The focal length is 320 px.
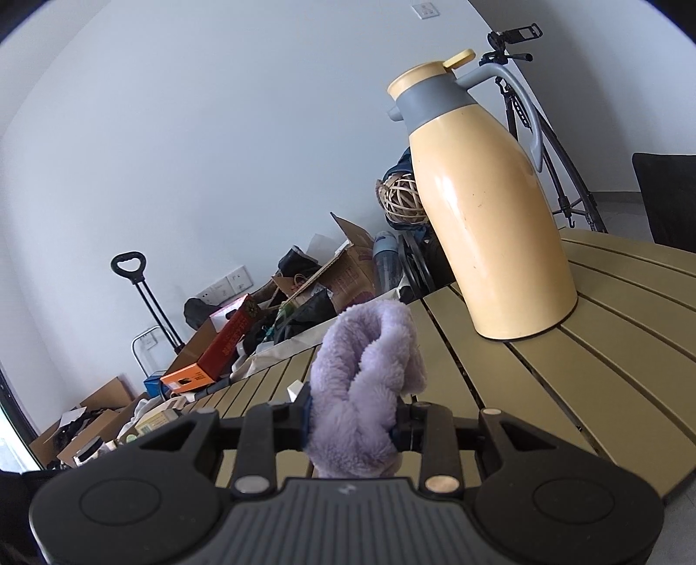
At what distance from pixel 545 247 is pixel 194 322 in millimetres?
1226

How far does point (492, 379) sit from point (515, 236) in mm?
143

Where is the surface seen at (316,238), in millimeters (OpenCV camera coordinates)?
(-109, -246, 1050)

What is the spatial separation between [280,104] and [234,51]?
0.368 metres

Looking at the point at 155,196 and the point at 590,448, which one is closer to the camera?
the point at 590,448

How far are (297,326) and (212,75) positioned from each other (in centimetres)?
113.7

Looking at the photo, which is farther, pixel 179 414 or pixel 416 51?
pixel 416 51

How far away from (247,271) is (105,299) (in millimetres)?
841

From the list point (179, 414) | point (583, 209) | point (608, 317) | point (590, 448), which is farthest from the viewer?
point (583, 209)

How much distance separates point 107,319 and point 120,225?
0.495 metres

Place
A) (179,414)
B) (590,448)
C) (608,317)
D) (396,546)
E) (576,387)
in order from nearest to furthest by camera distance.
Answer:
1. (396,546)
2. (590,448)
3. (576,387)
4. (608,317)
5. (179,414)

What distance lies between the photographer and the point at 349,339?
0.142 metres

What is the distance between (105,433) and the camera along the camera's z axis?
1.051 m

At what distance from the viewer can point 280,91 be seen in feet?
3.304

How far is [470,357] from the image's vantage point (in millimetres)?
349

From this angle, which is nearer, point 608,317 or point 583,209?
point 608,317

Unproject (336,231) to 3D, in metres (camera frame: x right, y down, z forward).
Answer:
(-0.047, -0.299, 1.167)

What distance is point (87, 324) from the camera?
1344mm

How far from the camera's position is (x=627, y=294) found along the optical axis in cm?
26.4

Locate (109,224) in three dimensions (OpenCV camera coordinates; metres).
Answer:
(-1.142, -0.424, 1.183)

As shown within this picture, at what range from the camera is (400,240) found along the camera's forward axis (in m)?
0.832

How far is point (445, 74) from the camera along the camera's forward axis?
0.867ft

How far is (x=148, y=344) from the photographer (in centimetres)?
135.8
